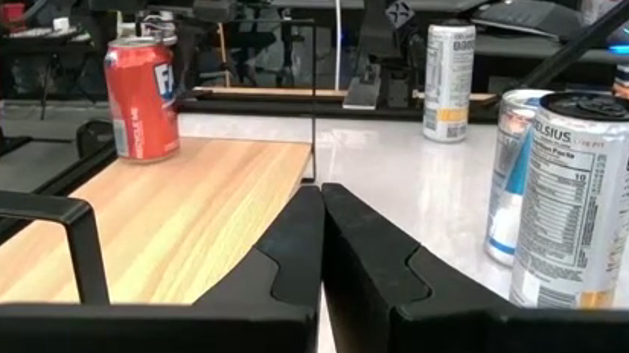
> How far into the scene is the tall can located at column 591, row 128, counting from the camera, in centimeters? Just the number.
25.5
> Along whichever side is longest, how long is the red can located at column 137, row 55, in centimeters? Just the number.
12.0
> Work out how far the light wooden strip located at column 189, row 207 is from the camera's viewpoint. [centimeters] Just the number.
41.0
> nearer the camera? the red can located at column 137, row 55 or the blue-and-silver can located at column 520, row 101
blue-and-silver can
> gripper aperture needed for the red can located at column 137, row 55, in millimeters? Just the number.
61
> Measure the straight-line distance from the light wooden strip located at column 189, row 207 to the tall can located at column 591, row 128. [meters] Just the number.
0.290
